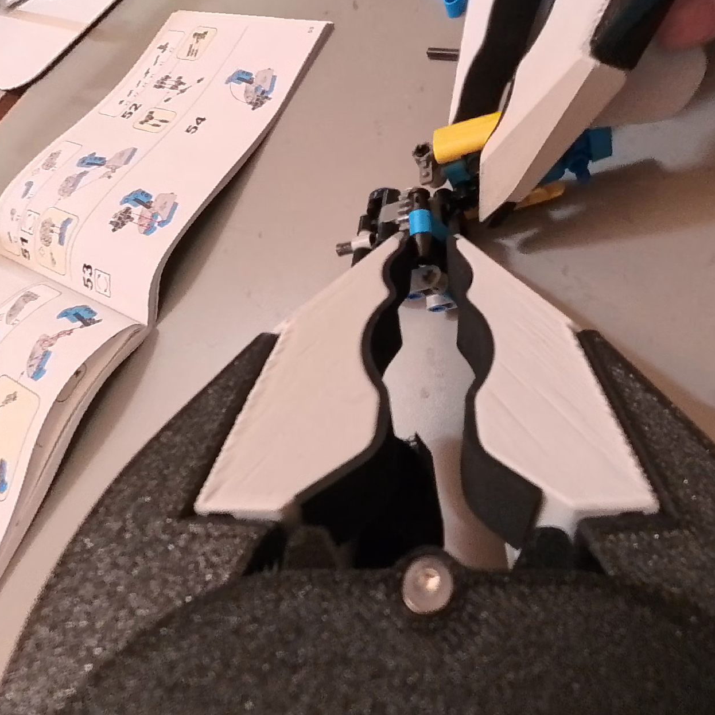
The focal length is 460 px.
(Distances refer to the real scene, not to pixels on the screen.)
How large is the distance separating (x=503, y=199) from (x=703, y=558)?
0.361 ft

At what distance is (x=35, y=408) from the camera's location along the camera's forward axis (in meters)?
0.210

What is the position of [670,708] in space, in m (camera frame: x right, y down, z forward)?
(0.030, 0.032, 0.044)

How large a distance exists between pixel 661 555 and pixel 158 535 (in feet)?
0.211

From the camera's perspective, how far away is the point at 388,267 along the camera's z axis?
0.114 m

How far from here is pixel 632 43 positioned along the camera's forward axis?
0.087m

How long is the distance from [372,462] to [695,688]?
1.74 inches

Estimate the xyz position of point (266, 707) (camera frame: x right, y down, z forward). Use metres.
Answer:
(-0.007, 0.031, 0.051)

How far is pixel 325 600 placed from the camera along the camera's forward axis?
0.185 feet

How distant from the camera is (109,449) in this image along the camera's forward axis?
0.218 m

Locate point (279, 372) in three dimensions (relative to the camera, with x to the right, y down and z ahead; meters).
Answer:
(-0.013, 0.001, 0.090)

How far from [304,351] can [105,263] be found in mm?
177

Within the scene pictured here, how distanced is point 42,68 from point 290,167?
236mm

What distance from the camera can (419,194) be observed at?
14.5 centimetres

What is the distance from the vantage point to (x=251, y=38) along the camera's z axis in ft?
0.831

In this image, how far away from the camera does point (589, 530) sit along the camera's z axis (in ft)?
0.202

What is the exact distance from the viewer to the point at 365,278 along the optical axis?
0.111m
